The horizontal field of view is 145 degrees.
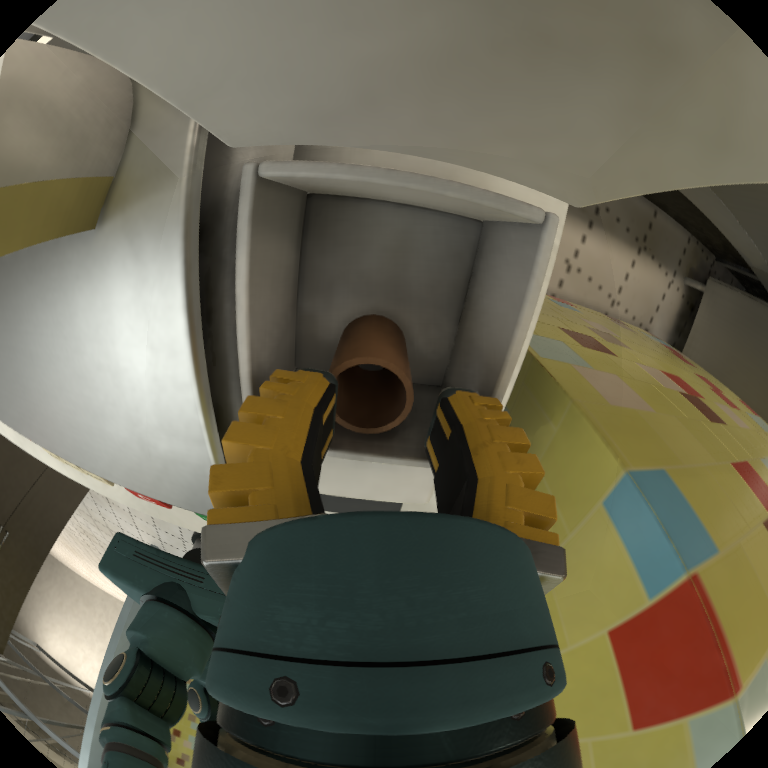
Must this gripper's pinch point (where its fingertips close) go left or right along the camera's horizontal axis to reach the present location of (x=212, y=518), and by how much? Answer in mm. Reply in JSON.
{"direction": "left", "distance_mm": 36}

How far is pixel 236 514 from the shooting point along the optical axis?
2.14 inches

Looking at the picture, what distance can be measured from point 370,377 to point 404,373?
0.059 meters

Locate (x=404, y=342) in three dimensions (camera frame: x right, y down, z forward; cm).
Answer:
(1.1, -2.3, 16.6)

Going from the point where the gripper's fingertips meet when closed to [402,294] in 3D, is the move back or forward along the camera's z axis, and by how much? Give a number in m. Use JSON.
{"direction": "forward", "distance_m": 0.049}

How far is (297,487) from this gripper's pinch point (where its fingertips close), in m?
0.055

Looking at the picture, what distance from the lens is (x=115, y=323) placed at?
0.088 metres

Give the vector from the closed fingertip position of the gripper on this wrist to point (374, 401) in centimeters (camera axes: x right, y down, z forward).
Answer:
(-0.5, -0.7, 4.3)

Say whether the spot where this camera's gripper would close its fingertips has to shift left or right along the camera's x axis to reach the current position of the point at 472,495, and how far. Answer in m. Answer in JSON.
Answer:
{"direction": "right", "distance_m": 0.023}

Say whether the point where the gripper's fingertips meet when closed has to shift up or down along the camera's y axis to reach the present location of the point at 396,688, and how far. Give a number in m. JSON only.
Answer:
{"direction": "down", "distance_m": 0.016}

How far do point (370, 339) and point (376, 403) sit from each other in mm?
37

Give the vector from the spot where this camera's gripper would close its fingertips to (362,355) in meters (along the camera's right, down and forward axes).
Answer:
(-0.009, -0.028, 0.007)

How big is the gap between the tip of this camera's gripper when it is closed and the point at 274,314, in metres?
0.072

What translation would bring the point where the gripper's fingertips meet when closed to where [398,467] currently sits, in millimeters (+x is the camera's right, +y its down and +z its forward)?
(9, 34, 63)

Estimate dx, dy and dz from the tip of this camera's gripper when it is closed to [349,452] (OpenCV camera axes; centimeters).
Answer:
(-1.6, 1.4, 1.7)

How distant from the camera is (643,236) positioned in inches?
33.96

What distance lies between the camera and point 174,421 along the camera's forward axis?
0.368ft

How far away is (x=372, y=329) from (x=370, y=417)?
44 millimetres

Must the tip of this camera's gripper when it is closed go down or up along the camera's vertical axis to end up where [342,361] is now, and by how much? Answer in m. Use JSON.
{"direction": "up", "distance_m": 0.026}

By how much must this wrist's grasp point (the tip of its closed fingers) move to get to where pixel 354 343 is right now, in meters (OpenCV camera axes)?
(-0.013, -0.035, 0.020)
